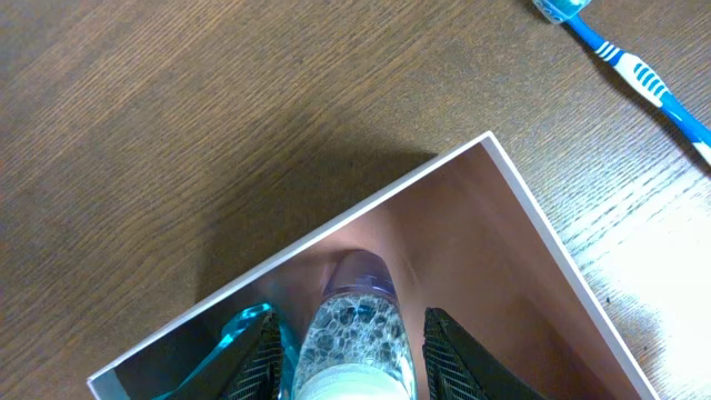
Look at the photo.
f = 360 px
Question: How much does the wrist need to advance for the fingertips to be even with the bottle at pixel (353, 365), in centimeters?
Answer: Approx. 0.8 cm.

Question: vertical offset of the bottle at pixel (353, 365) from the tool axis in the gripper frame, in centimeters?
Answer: The up/down offset of the bottle at pixel (353, 365) from the tool axis, in gripper coordinates, is 2.4 cm down.

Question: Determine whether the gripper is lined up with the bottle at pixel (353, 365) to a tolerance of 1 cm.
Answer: no

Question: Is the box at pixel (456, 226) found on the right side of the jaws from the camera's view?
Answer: yes

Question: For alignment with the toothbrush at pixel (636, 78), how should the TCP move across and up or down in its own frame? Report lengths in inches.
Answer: Move the gripper 6.6 in to the right and 1.7 in up.

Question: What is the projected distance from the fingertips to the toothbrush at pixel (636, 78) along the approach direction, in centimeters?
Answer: 15.4 cm or so.

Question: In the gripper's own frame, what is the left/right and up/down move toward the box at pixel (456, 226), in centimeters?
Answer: The alignment correction needed for the box at pixel (456, 226) in the gripper's own frame is 6.4 cm to the right and 4.5 cm down.

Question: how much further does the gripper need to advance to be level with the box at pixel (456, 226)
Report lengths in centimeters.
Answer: Estimated 13.0 cm.

